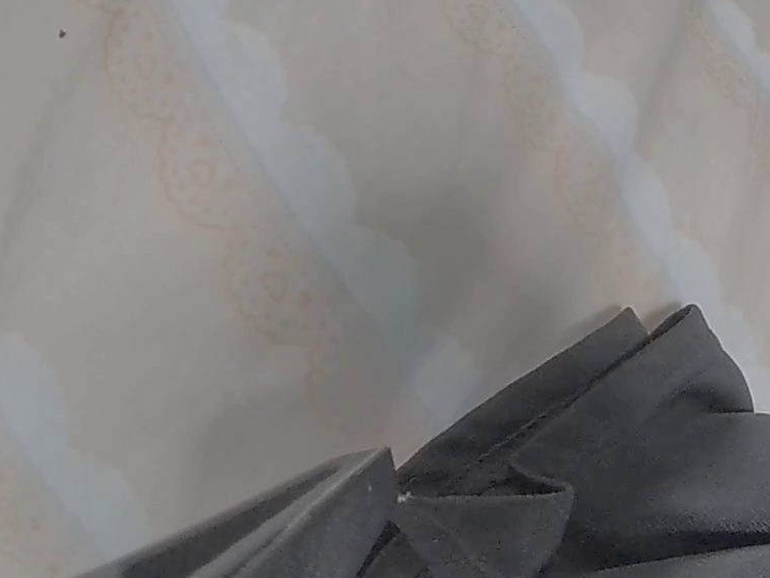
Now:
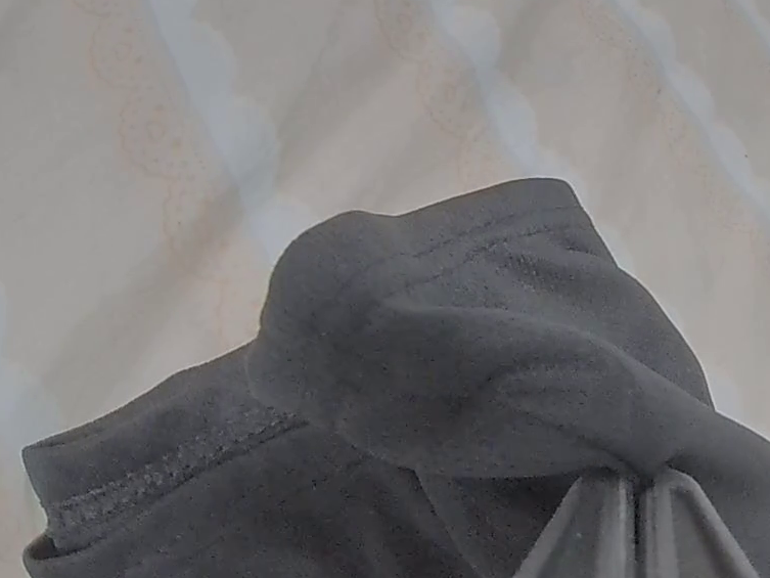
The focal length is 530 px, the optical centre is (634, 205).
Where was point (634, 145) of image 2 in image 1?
[757, 219]
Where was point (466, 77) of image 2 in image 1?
[605, 166]
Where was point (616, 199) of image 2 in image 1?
[742, 282]
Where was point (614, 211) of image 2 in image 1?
[741, 295]
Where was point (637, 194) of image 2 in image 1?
[760, 273]
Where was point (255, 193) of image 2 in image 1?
[404, 343]
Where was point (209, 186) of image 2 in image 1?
[352, 343]
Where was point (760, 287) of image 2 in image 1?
out of view
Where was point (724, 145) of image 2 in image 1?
out of view
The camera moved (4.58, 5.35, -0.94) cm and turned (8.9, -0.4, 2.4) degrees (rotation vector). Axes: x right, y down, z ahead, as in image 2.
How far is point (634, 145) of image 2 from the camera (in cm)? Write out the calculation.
Same point in image 1: (757, 219)
Lens distortion: small
Corrected for the turn = (757, 219) rotated by (-8.9, 0.4, -2.4) degrees = (765, 297)
Shift in y = 297 - 145 = 152 px
Pixels from centre = 297 - 205 = 92 px
Depth = (focal length * move down - pixels from centre * move ahead) / shift = (530 * 5.35 - 92 * (-0.94)) / 152 = (2835.5 - (-86.48)) / 152 = 2921.98 / 152 = 19.2 cm
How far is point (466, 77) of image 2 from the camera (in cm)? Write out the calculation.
Same point in image 1: (605, 166)
Lens distortion: small
Corrected for the turn = (605, 166) rotated by (-8.9, 0.4, -2.4) degrees = (609, 250)
Shift in y = 250 - 77 = 173 px
Pixels from centre = 250 - 205 = 45 px
Depth = (focal length * move down - pixels from centre * move ahead) / shift = (530 * 5.35 - 45 * (-0.94)) / 173 = (2835.5 - (-42.3)) / 173 = 2877.8 / 173 = 16.6 cm
